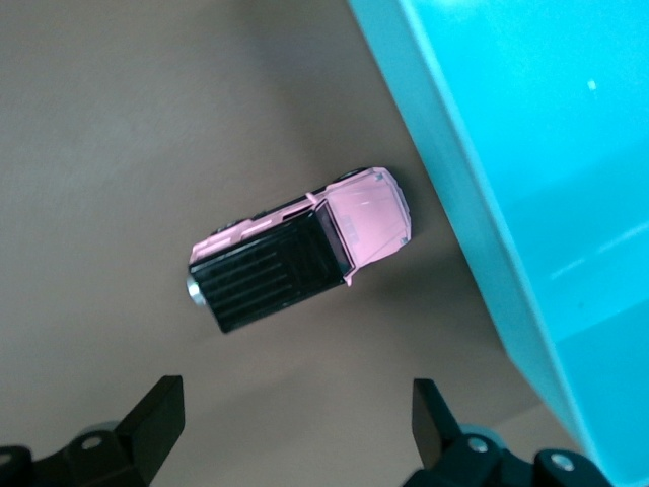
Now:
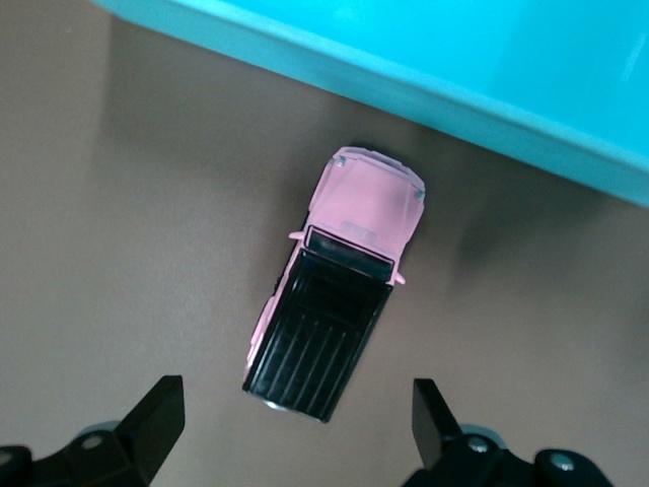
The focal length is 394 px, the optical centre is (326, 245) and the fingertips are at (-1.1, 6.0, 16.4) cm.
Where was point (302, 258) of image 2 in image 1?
[307, 215]
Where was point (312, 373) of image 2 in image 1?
[246, 294]
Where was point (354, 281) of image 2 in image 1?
[326, 258]
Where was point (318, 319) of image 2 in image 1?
[282, 262]
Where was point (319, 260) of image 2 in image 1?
[317, 227]
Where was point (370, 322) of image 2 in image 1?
[313, 292]
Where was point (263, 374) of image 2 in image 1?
[212, 267]
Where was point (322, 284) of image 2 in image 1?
[306, 244]
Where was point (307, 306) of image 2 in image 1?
[283, 249]
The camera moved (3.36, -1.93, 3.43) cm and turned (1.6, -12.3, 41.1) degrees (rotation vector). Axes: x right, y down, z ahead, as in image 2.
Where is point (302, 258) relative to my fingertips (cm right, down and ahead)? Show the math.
Match in image 1: (307, 215)
Lens distortion: small
Without the rotation = (307, 215) rotated by (-1.6, 12.3, -41.1) degrees = (374, 216)
Disparity in x = 374 - 302 = 72 px
Pixels from centre = 374 - 326 = 48 px
Depth = (focal length * move right - pixels from centre * move ahead) / disparity = (394 * 3.36 - 48 * 3.43) / 72 = (1323.84 - 164.64) / 72 = 1159.2 / 72 = 16.1 cm
Right of the camera = (x - centre x) * depth / focal length = (302 - 326) * 16.1 / 394 = -1.0 cm
Down from the camera = (y - centre y) * depth / focal length = (258 - 245) * 16.1 / 394 = 0.5 cm
From the fingertips = (right, down, depth) - fingertips = (-1.0, 0.5, 16.1) - (-1.1, 6.0, 16.4) = (0.1, -5.5, -0.3) cm
Between the fingers? no
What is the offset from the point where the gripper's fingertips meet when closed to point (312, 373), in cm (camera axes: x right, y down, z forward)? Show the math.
Match in image 1: (246, 294)
Lens distortion: small
Without the rotation = (246, 294) rotated by (-1.6, 12.3, -41.1) degrees = (380, 315)
Disparity in x = 380 - 312 = 68 px
Pixels from centre = 380 - 326 = 54 px
Depth = (focal length * move right - pixels from centre * move ahead) / disparity = (394 * 3.36 - 54 * 3.43) / 68 = (1323.84 - 185.22) / 68 = 1138.62 / 68 = 16.7 cm
Right of the camera = (x - centre x) * depth / focal length = (312 - 326) * 16.7 / 394 = -0.6 cm
Down from the camera = (y - centre y) * depth / focal length = (373 - 245) * 16.7 / 394 = 5.4 cm
From the fingertips = (right, down, depth) - fingertips = (-0.6, 5.4, 16.7) - (-1.1, 6.0, 16.4) = (0.5, -0.6, 0.3) cm
Between the fingers? yes
